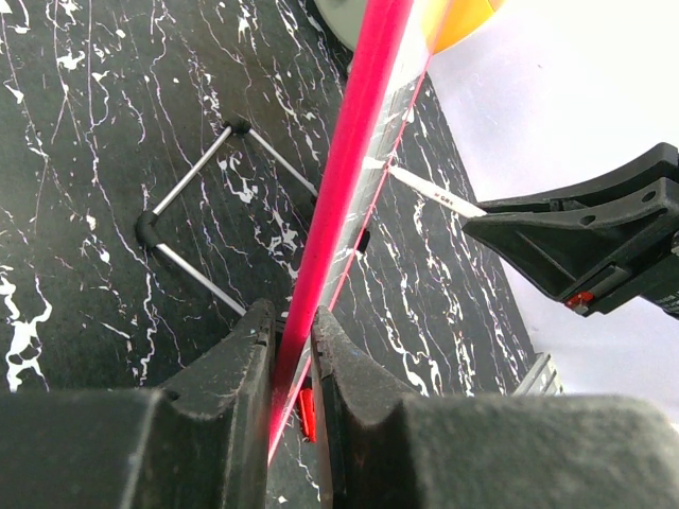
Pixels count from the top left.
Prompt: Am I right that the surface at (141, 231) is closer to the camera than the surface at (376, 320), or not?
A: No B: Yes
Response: B

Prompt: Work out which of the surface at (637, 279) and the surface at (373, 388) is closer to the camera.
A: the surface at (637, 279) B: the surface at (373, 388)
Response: B

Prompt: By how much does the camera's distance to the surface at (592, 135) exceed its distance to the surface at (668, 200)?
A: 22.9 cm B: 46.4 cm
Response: B

